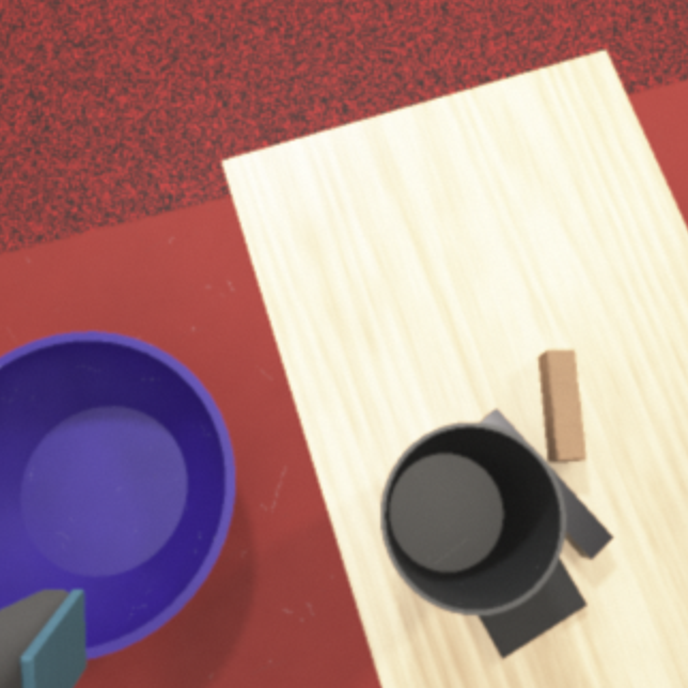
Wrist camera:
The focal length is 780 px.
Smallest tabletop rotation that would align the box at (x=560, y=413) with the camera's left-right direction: 88°
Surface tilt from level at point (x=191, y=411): 60°
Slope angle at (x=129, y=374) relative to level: 56°
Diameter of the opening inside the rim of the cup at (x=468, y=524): 0.073 m
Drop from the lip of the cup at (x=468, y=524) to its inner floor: 0.097 m
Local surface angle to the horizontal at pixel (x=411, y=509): 0°
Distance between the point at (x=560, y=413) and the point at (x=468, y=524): 0.077 m
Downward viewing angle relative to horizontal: 79°
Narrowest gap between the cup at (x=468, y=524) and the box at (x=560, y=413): 0.028 m
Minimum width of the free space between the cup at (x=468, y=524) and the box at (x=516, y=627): 0.016 m
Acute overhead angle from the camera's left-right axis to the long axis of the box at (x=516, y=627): 29°
